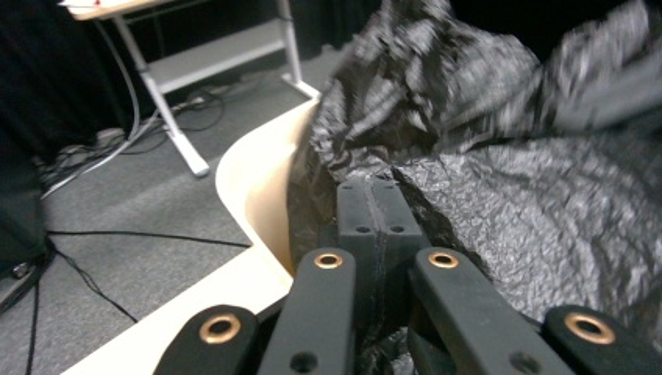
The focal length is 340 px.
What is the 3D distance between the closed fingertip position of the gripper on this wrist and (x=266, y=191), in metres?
0.085

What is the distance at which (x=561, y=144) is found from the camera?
6.10 inches

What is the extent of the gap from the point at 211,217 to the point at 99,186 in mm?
624

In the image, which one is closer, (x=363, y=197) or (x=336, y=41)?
(x=363, y=197)

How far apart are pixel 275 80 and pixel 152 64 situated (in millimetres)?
743

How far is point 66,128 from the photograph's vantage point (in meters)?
1.678

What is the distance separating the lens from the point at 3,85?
1.442 meters

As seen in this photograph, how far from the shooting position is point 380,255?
0.083 metres

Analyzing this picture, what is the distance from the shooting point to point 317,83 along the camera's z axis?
6.642 feet

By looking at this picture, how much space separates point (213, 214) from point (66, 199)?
719mm

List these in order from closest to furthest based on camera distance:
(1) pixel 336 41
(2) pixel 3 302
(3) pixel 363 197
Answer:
(3) pixel 363 197 < (2) pixel 3 302 < (1) pixel 336 41

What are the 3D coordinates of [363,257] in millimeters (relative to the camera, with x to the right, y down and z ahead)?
(8, 17, 83)

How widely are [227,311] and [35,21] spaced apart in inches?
76.59

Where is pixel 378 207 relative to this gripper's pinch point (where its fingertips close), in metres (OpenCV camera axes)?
(0.004, -0.002, -0.017)

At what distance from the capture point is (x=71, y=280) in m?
1.205

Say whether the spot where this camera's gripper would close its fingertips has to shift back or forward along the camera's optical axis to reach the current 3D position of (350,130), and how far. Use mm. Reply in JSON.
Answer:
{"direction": "forward", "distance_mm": 66}

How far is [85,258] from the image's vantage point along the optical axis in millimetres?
1269

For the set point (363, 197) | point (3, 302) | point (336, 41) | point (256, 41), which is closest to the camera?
point (363, 197)

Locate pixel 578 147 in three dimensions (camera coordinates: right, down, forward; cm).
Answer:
(11.1, -1.8, 15.1)

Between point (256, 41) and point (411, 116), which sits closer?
point (411, 116)

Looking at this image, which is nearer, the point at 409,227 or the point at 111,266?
the point at 409,227

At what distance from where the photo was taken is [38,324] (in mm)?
1099

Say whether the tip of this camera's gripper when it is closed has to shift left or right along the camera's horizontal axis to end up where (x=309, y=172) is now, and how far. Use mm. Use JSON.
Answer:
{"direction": "left", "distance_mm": 21}

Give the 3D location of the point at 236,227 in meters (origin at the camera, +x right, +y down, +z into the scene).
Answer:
(-0.371, 0.151, 1.315)

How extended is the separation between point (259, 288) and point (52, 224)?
1436mm

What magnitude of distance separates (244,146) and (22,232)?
4.679 ft

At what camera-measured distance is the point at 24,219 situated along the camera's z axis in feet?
3.948
